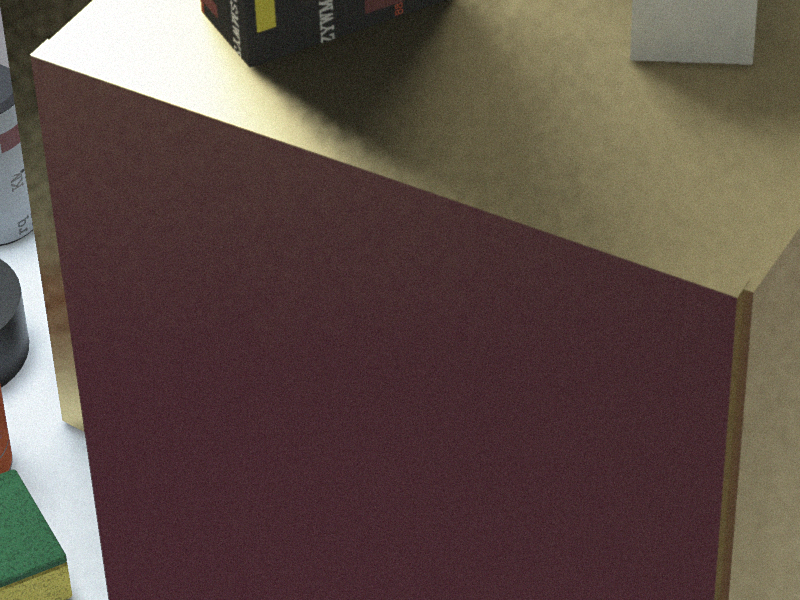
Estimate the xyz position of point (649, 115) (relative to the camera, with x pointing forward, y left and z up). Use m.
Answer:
(0.983, -0.090, 0.066)

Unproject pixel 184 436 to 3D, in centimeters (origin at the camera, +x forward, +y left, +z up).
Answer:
(111.6, 8.8, -5.6)

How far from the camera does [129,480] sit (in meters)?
1.155

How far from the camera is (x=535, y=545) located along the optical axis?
1.042 m

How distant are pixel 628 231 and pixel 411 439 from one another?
15.0 cm

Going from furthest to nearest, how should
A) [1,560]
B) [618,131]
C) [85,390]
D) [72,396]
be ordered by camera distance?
[72,396] > [1,560] > [85,390] > [618,131]

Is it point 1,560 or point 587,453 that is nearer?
point 587,453

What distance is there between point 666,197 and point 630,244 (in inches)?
1.14

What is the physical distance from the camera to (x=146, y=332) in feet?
3.564

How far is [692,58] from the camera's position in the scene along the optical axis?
100.4 centimetres

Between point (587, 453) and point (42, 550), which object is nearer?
point (587, 453)

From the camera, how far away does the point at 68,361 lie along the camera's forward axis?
176.7 centimetres

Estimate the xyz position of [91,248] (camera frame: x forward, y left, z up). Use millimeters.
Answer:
(1072, 121, 20)

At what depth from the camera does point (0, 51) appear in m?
2.428

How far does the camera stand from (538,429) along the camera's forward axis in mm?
1000

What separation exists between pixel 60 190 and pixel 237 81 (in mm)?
98

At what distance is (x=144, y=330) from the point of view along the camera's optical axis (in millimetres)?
1086

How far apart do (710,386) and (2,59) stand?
1581mm

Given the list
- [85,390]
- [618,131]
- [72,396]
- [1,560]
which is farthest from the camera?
[72,396]

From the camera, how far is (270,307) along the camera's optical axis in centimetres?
103.7

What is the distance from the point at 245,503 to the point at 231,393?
0.062 meters

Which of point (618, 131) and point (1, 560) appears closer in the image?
point (618, 131)

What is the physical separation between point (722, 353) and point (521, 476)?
0.404ft
